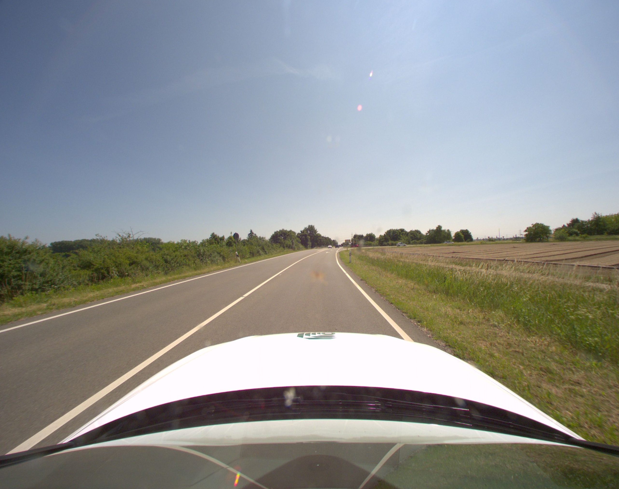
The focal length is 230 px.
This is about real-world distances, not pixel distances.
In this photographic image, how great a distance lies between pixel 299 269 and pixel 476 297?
33.6 ft

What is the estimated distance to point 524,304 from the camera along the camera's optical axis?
183 inches

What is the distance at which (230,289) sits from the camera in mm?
8198

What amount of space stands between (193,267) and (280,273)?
707cm

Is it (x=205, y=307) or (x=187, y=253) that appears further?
(x=187, y=253)

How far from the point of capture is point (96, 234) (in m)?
24.2

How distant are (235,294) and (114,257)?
27.9 ft

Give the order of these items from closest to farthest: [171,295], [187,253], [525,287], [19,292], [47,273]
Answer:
[525,287], [171,295], [19,292], [47,273], [187,253]

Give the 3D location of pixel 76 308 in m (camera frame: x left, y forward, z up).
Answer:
(5.88, 6.00, -1.60)

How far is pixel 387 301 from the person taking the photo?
631 cm

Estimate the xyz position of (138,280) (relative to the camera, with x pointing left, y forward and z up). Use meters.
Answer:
(7.69, 10.62, -1.61)

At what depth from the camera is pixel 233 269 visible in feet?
49.9

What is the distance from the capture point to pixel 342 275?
37.7 feet

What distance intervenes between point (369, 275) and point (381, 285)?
112 inches

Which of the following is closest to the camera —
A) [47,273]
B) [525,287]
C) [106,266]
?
[525,287]

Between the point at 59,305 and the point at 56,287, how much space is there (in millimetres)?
3743

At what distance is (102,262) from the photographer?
11.2 meters

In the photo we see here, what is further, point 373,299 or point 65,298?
point 65,298

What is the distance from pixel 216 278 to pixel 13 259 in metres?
6.42

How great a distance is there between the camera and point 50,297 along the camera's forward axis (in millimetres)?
7251

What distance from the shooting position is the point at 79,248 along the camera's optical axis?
12.2 m

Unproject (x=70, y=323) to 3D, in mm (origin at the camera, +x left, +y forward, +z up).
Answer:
(4783, 4753, -1561)

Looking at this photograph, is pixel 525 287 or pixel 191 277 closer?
pixel 525 287
